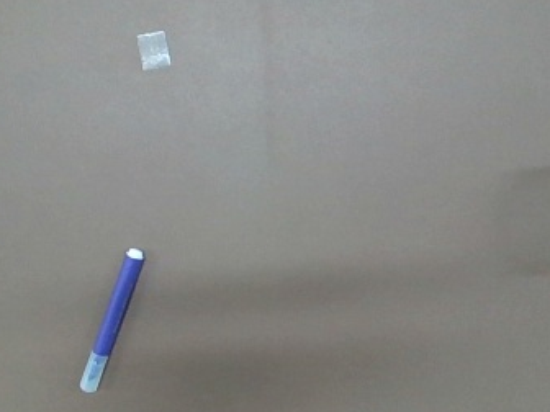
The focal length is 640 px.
Q1. From the camera, how far is the spot at pixel (97, 275)? Reply in plain English.
A1. 544 mm, roughly.

Q2. Estimate how far the spot at pixel (97, 275) lies from the spot at pixel (216, 164) in the physical scene. Reply in plain English.
A2. 142 mm

Q3. How far is the spot at pixel (216, 164) from where the picture was taken? Reply in plain English.
A3. It's about 537 mm away.

Q4. Next, the distance between the spot at pixel (506, 18) and the spot at pixel (261, 31). Reply in plain English.
A4. About 203 mm.

